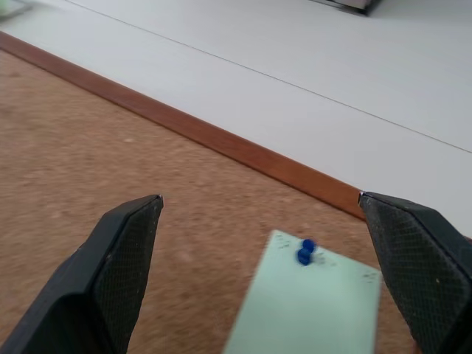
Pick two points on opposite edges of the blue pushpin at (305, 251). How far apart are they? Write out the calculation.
Real span ≈ 1.1 cm
Edges: (302, 264), (309, 240)
Apparent span = √((309 − 302)² + (264 − 240)²) = 25 px
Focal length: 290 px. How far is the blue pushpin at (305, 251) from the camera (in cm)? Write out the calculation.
Depth = focal length × real span / apparent span = 290 × 1.1 / 25 = 12.8 cm
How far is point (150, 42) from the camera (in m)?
0.277
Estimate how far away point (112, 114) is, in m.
0.192
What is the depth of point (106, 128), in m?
0.182
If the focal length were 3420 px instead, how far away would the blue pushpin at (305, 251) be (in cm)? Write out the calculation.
Depth = focal length × real span / apparent span = 3420 × 1.1 / 25 = 150.5 cm
